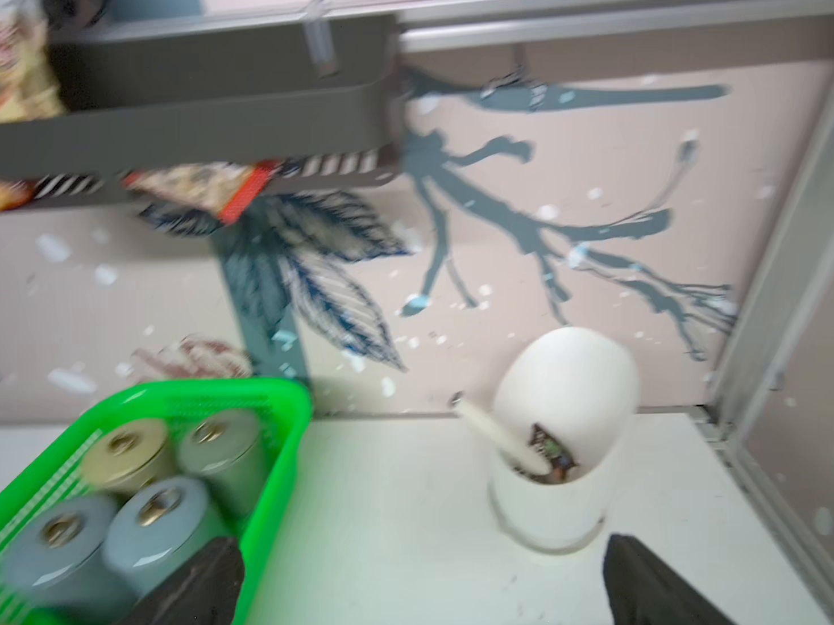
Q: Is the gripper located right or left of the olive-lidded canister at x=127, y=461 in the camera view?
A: Right.
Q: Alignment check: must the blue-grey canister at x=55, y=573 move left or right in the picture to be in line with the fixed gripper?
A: Right.
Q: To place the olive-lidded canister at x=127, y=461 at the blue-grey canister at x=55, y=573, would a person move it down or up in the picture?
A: Down.
